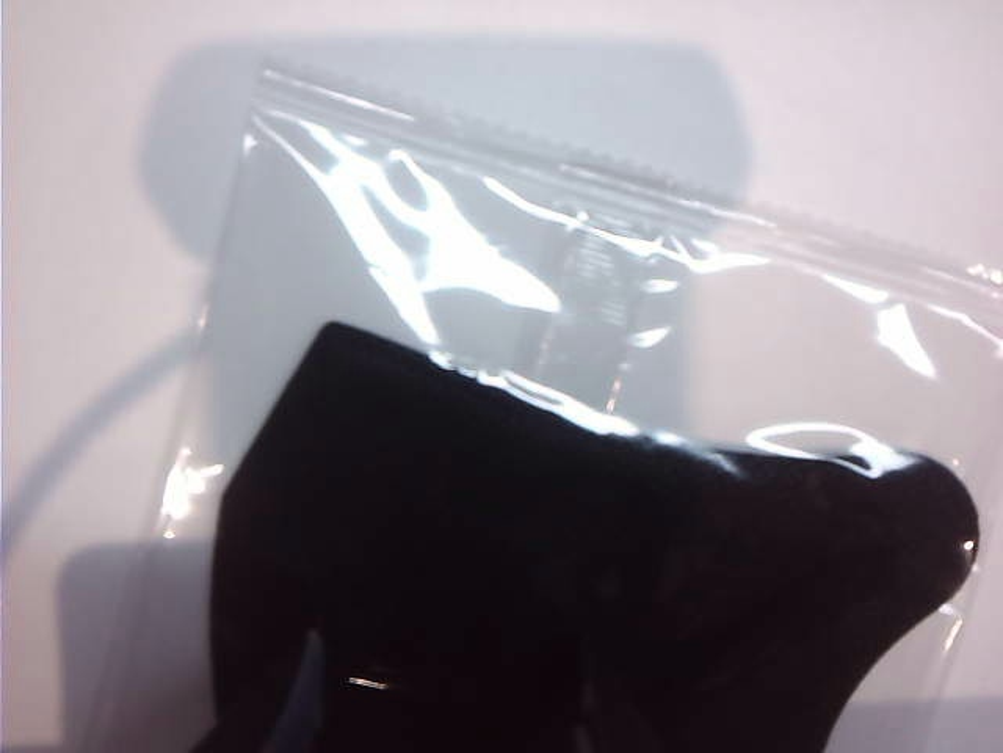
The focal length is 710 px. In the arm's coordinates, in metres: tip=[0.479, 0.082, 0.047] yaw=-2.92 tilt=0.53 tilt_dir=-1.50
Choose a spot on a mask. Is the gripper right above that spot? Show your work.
Mask: at (580, 579)
Where the gripper would land: (444, 642)
Gap right in the image ≈ 0.019 m
Gap up in the image ≈ 0.008 m
Image right, in the arm's axes = (cos(yaw), sin(yaw)) = (cos(-2.92), sin(-2.92)) = (-0.976, -0.220)
Image up, in the arm's axes = (-sin(yaw), cos(yaw)) = (0.220, -0.976)
Move = gap right * image right + gap up * image up = 0.019 * (-0.976, -0.220) + 0.008 * (0.220, -0.976) = (-0.017, -0.012) m
Goal = tip + move = (0.479, 0.082) + (-0.017, -0.012) = (0.462, 0.070) m
Distance to move = sqrt((-0.017)^2 + (-0.012)^2) = 0.021 m
Lined up (within 0.02 m)? 0.021 >= 0.02, so no
